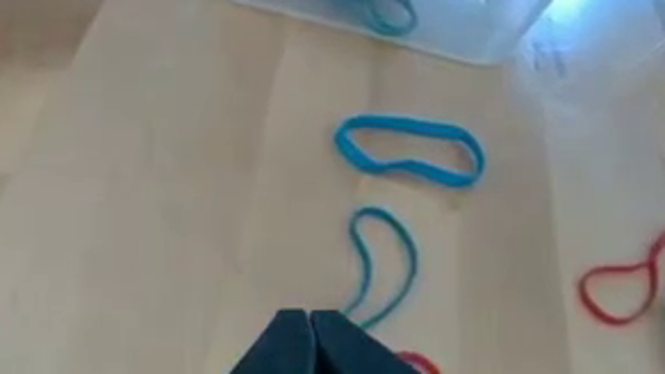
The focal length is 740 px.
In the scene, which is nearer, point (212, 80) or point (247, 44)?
point (212, 80)

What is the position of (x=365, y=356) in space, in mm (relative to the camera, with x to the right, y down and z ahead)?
(4, 20, 89)

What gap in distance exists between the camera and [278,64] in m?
0.370

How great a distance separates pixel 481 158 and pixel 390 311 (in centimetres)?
10.6

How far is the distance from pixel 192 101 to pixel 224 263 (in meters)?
0.088

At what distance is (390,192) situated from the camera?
33.8 centimetres

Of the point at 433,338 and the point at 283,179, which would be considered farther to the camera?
the point at 283,179

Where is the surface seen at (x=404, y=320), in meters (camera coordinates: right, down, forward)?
(0.027, 0.052, 0.295)

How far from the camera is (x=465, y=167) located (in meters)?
0.365

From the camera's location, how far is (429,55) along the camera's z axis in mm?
414

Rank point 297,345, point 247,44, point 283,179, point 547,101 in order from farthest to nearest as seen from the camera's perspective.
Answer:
point 547,101, point 247,44, point 283,179, point 297,345

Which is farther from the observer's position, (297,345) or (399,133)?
(399,133)

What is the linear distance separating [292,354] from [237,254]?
0.669 feet

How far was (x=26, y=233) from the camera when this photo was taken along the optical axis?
26.3 centimetres

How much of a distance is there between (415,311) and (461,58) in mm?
172

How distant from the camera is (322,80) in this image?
372mm

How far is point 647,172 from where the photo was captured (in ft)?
1.335

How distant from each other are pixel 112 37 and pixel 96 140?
0.068 m

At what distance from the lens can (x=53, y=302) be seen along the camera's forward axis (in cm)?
24.9

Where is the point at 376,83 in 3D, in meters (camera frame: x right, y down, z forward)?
(0.021, -0.052, 0.384)

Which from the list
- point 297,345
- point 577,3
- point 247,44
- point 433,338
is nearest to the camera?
point 297,345

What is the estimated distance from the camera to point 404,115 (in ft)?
1.229

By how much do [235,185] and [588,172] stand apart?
0.609ft
